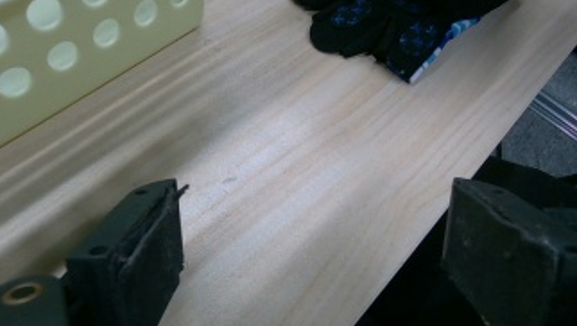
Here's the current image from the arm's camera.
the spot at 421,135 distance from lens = 15.3 cm
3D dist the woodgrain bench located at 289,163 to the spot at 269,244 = 3.0 cm
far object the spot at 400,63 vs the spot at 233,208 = the spot at 400,63
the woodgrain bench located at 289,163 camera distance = 13.5 cm
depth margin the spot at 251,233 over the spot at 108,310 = 5.6 cm
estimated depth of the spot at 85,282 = 6.3 cm
